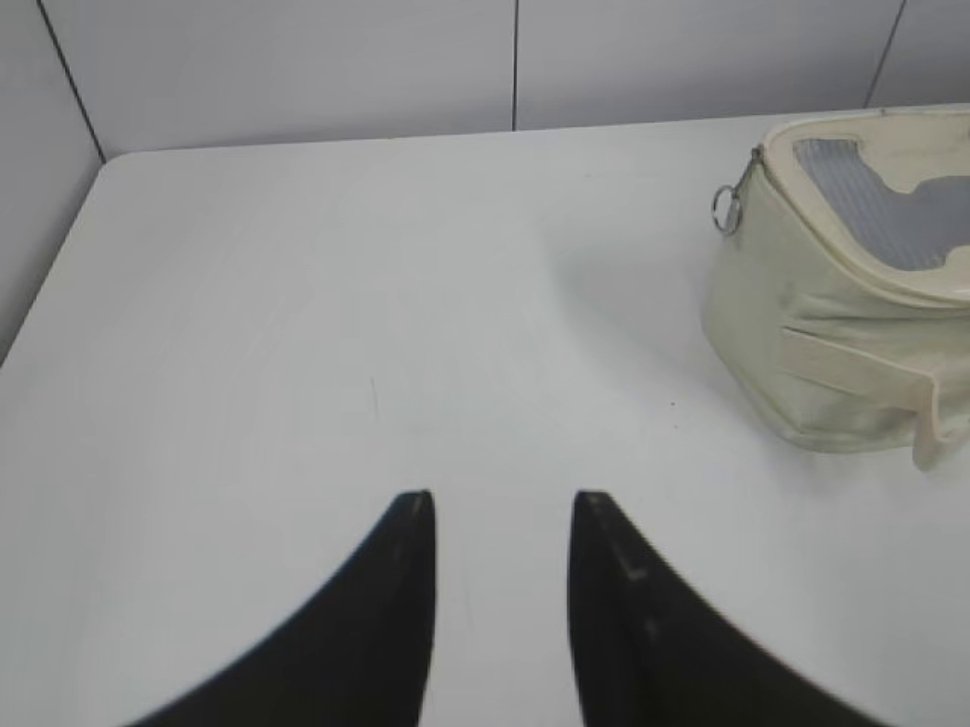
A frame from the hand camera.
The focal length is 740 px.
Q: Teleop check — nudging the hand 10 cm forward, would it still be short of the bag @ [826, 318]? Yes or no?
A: yes
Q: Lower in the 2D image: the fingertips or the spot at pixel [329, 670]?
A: the spot at pixel [329, 670]
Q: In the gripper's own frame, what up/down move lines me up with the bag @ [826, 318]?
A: down 5.6 cm
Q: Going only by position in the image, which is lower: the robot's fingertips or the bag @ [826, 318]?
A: the robot's fingertips
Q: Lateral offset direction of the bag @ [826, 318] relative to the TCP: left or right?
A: right
